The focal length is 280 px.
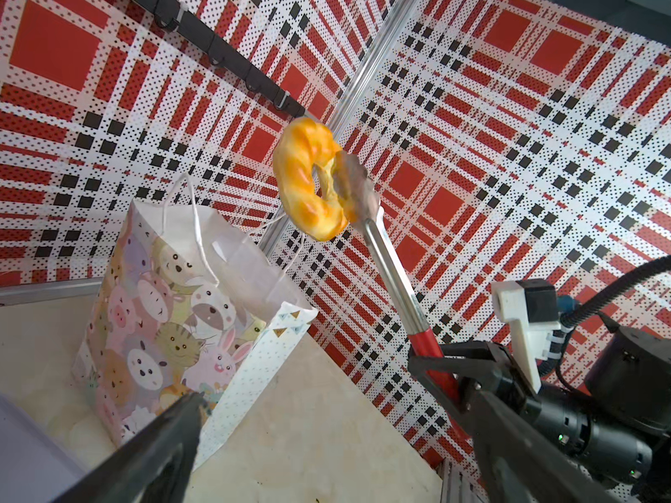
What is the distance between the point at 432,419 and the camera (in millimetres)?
729

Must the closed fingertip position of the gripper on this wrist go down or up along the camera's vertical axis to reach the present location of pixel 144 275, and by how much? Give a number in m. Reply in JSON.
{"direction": "up", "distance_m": 0.027}

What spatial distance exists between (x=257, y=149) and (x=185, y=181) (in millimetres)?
175

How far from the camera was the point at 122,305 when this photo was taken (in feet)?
1.04

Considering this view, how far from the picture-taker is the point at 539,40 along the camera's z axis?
2.016 ft

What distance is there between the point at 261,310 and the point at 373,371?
0.59m

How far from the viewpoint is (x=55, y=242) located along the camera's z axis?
1.567 feet

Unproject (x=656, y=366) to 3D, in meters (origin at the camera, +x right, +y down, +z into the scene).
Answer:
(0.244, 0.081, 0.215)

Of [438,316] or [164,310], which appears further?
[438,316]

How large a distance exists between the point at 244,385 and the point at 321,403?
336 millimetres

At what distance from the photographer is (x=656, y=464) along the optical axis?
9.07 inches

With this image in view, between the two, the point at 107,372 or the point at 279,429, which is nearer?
the point at 107,372

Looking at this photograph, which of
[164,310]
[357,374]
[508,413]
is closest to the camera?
[508,413]

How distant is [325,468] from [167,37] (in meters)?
0.69

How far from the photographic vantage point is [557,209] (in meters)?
0.61

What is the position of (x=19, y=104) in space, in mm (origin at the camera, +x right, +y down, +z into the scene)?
(-384, -167, 343)

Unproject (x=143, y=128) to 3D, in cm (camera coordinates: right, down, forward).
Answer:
(-31.4, -18.8, 46.0)

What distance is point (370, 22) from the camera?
2.227ft

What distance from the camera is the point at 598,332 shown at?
0.59 metres

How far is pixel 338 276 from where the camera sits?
0.82 meters

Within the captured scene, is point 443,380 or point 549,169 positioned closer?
point 443,380

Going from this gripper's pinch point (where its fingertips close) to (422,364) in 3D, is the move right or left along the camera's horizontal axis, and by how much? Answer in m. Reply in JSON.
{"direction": "right", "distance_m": 0.088}

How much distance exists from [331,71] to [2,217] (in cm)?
64.7

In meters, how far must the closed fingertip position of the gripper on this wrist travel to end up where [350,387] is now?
0.68

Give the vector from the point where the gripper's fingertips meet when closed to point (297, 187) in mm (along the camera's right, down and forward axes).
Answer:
(-29, -98, 132)

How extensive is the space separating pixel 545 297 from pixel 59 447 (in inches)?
20.75

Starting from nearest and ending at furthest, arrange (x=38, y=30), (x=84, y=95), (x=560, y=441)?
(x=560, y=441) → (x=38, y=30) → (x=84, y=95)
